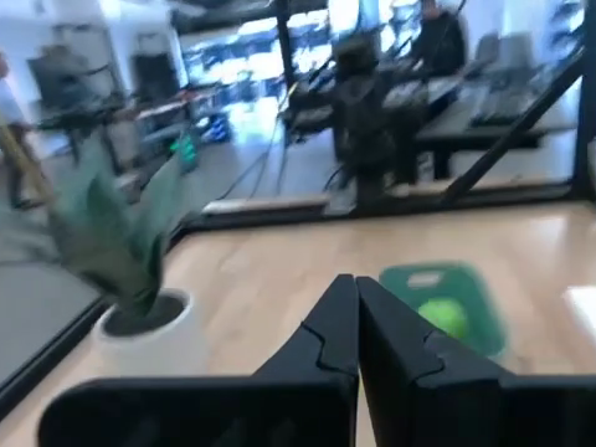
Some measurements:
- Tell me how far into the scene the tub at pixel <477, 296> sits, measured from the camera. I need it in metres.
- 0.399 m.
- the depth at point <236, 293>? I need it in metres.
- 0.557 m.
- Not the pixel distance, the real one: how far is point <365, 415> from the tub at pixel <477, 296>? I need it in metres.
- 0.168 m.
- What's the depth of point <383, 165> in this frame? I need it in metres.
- 0.708 m.
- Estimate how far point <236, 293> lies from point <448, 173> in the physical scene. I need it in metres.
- 0.736 m.
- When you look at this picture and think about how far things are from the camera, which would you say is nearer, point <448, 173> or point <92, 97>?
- Point <448, 173>.
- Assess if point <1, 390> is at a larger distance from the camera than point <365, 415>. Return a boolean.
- True
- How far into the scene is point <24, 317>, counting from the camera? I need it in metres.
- 2.313 m.
